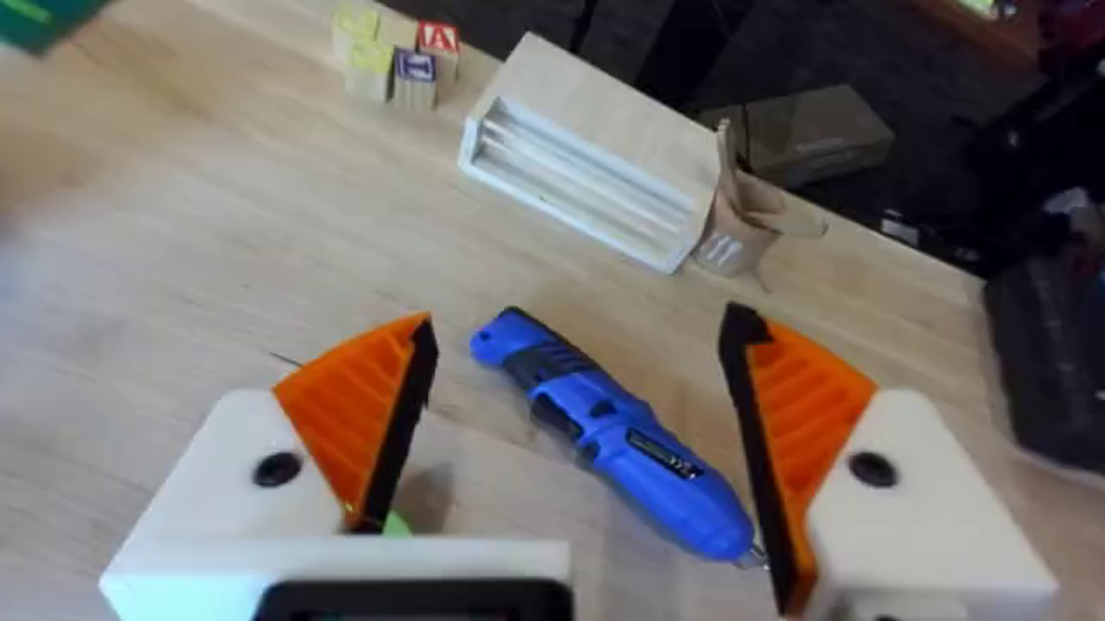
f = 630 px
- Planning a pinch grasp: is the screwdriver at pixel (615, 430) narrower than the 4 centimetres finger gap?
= No.
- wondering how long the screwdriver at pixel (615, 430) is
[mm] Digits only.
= 224
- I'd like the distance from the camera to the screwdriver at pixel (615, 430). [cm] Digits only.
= 38.0
